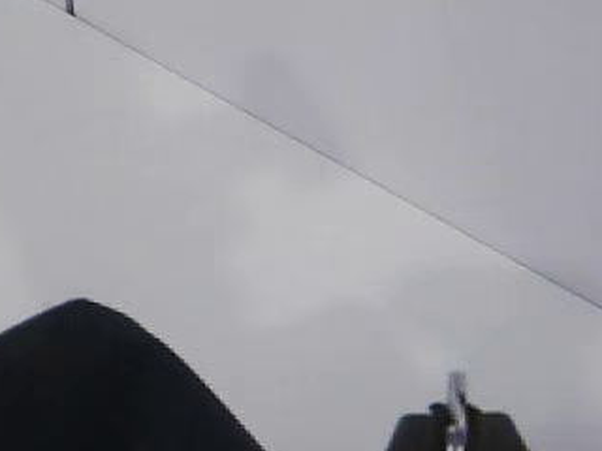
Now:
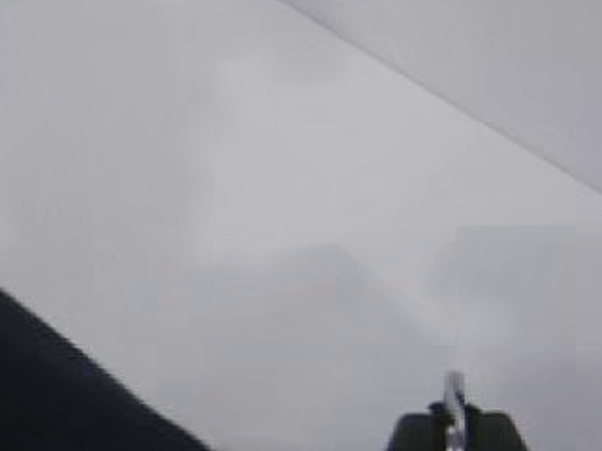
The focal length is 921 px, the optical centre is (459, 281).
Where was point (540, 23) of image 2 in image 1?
[466, 116]
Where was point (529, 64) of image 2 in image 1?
[458, 153]
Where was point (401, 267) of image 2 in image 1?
[346, 348]
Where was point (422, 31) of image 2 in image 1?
[357, 123]
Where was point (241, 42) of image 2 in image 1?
[186, 139]
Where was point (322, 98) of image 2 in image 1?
[265, 189]
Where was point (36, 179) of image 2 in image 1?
out of view
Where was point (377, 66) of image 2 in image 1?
[316, 156]
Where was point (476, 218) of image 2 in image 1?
[415, 297]
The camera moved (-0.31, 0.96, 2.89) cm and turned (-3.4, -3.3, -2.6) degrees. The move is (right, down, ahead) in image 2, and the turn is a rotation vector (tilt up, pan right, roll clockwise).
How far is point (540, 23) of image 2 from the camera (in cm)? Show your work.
In image 1: (466, 116)
Lens distortion: small
Corrected for the turn = (466, 116) rotated by (3.4, 3.3, 2.6) degrees = (528, 60)
Parallax in y = 60 − 23 = 37 px
Pixels from centre = 60 − 281 = -221 px
Depth = (focal length × move down − pixels from centre × move ahead) ÷ parallax = (921 × 0.96 − (-221) × 2.89) ÷ 37 = (884.16 − (-638.69)) ÷ 37 = 1522.85 ÷ 37 = 41.2 cm
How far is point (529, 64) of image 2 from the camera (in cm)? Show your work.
In image 1: (458, 153)
Lens distortion: small
Corrected for the turn = (458, 153) rotated by (3.4, 3.3, 2.6) degrees = (518, 98)
Parallax in y = 98 − 64 = 34 px
Pixels from centre = 98 − 281 = -183 px
Depth = (focal length × move down − pixels from centre × move ahead) ÷ parallax = (921 × 0.96 − (-183) × 2.89) ÷ 34 = (884.16 − (-528.87)) ÷ 34 = 1413.03 ÷ 34 = 41.6 cm
